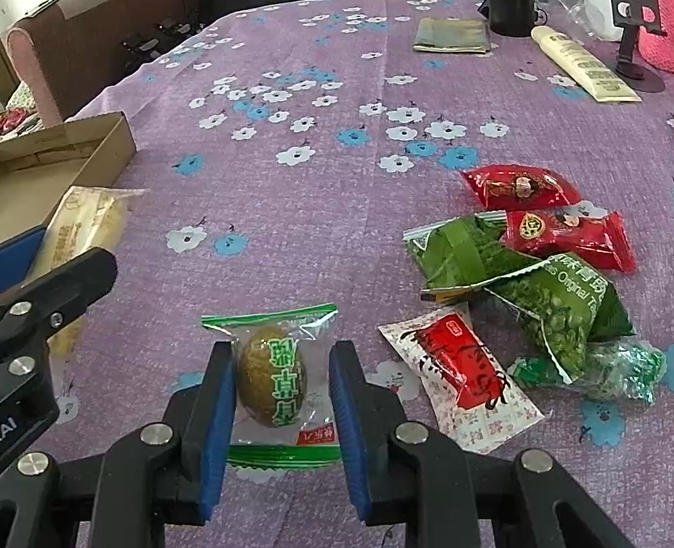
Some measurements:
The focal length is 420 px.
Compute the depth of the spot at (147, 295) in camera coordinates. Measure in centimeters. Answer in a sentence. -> Its depth is about 20.7 cm.
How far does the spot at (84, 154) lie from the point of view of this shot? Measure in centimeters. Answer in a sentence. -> It's about 32.3 cm away.
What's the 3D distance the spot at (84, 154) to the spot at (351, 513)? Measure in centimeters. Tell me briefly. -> About 36.4 cm, straight-line.
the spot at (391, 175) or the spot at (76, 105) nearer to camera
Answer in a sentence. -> The closer one is the spot at (391, 175).
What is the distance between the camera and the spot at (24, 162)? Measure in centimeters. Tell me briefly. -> About 33.0 cm from the camera.
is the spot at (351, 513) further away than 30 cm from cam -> no
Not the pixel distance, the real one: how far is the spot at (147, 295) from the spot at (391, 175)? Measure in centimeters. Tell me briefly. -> About 15.7 cm, straight-line.
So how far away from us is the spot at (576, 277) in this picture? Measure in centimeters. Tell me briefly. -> Approximately 13.9 cm.
